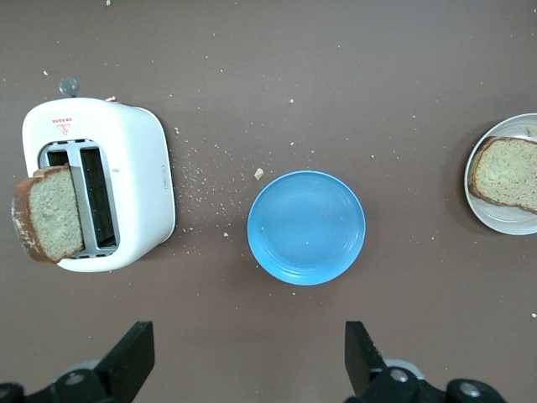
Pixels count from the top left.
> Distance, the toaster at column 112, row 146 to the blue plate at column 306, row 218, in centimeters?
Around 31.7cm.
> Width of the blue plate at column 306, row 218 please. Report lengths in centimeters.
19.7cm wide.
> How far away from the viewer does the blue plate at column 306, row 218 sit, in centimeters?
Maybe 55.9cm.
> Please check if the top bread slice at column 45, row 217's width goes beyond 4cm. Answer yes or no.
Yes
